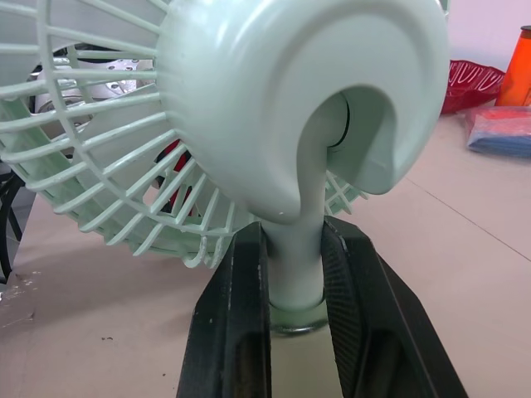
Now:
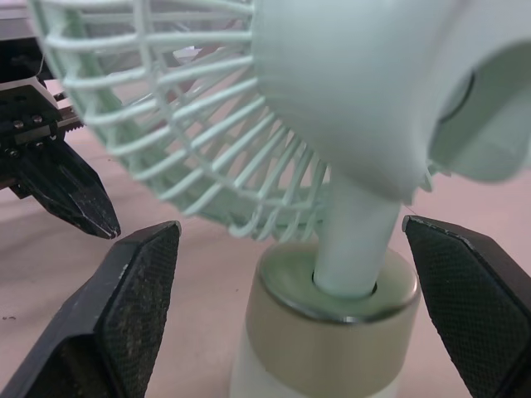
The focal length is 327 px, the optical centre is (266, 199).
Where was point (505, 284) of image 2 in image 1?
on the gripper
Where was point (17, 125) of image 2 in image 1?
hidden
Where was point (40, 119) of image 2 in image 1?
hidden
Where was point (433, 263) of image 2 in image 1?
on the gripper
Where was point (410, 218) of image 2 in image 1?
on the gripper
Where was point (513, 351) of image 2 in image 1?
on the gripper
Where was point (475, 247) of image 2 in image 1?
on the gripper
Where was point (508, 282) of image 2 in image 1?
on the gripper
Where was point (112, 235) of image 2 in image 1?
hidden
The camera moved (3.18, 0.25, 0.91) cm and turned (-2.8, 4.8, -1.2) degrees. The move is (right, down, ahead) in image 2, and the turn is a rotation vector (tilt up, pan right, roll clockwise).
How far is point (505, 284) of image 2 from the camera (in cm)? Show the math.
Match in image 1: it moves with the camera, so can't triangulate
Depth by eye ≈ 6.1 cm
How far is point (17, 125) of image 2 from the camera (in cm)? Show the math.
Match in image 1: hidden, so can't triangulate
Depth by eye ≈ 18.1 cm
